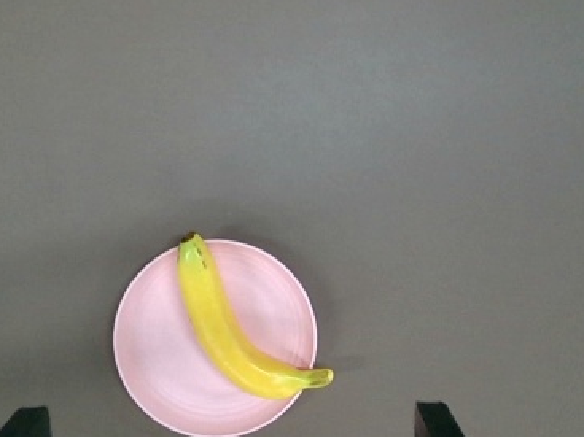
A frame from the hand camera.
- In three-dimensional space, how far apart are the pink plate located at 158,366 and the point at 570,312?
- Approx. 42.5 centimeters.
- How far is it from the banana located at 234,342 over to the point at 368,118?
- Approx. 25.4 centimeters.
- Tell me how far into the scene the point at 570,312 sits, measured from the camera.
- Approx. 64.8 centimeters.
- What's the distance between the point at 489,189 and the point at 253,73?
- Approx. 26.5 centimeters.
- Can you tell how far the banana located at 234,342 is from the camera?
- Approx. 58.5 centimeters.
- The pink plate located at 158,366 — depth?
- Approx. 61.3 centimeters.
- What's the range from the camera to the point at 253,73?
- Approx. 60.0 centimeters.
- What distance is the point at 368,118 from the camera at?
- Approx. 61.3 centimeters.
